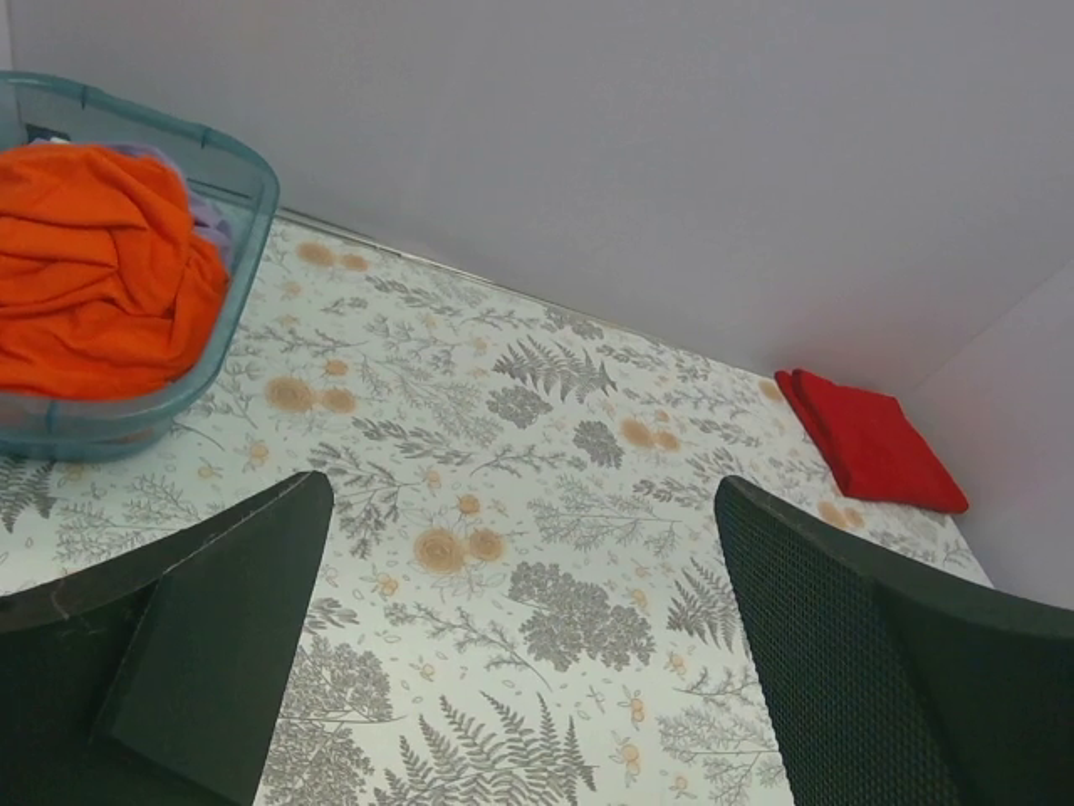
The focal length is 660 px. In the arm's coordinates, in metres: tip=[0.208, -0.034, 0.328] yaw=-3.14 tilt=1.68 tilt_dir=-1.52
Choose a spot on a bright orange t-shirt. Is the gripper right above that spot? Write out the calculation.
Bright orange t-shirt: pixel (93, 269)
Spot straight below the gripper: below the picture
Offset right in the picture ≈ -0.219 m
Offset up in the picture ≈ 0.302 m
Picture right, in the arm's axes = (cos(yaw), sin(yaw)) = (cos(-3.14), sin(-3.14)) = (-1.000, -0.002)
Picture up, in the arm's axes = (-sin(yaw), cos(yaw)) = (0.002, -1.000)
Move = offset right × picture right + offset up × picture up = -0.219 × (-1.000, -0.002) + 0.302 × (0.002, -1.000) = (0.220, -0.302) m
Goal = tip + move = (0.208, -0.034) + (0.220, -0.302) = (0.428, -0.336) m
Length of the move = √(0.220² + (-0.302)²) = 0.374 m
Lined up (within 0.02 m)? 0.374 ≥ 0.02, so no
